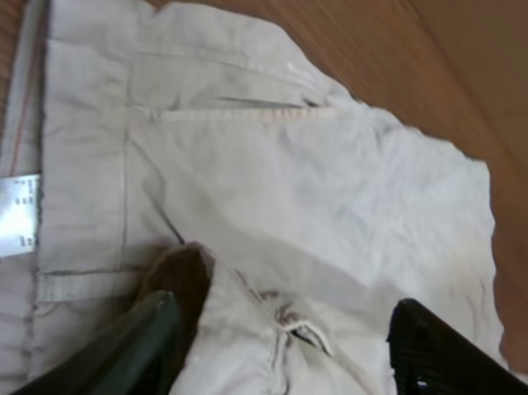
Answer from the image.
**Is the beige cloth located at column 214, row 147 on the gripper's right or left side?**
left

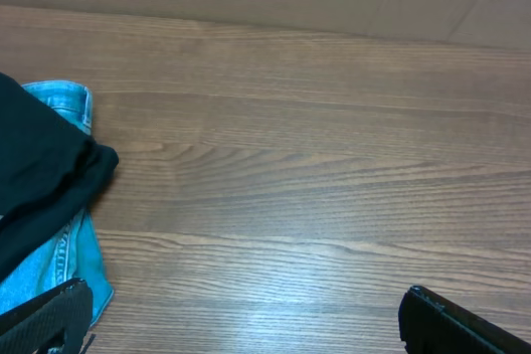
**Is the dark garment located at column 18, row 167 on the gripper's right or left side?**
left

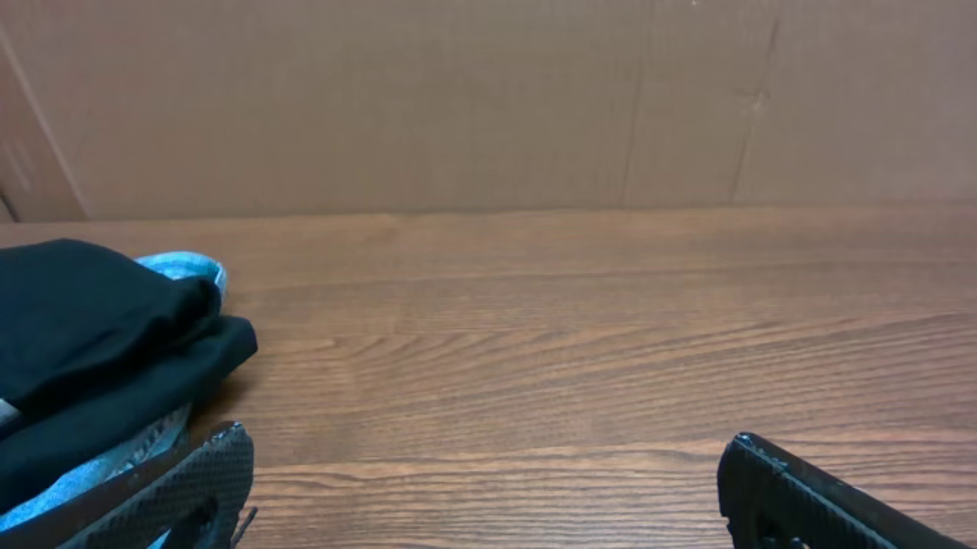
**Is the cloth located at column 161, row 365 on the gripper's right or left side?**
left

